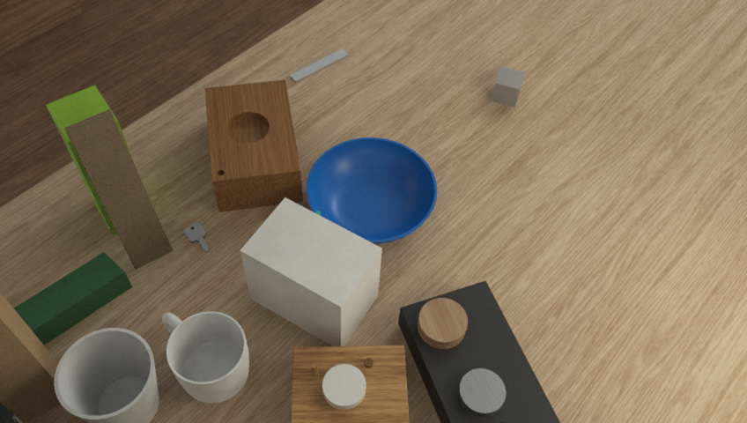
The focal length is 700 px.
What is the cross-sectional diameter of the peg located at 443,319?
~5cm.
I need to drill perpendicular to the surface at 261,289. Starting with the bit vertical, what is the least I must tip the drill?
~90 degrees.
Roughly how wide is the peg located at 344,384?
~4cm.
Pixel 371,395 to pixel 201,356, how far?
~17cm.
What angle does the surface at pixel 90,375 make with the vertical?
~9 degrees.
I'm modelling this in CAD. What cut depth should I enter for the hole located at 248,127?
~1cm.
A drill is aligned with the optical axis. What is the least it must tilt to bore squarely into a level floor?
~35 degrees.
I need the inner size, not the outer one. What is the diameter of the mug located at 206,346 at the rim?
~7cm.
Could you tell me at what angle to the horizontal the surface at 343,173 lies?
~39 degrees.
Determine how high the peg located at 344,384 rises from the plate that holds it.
~1cm.
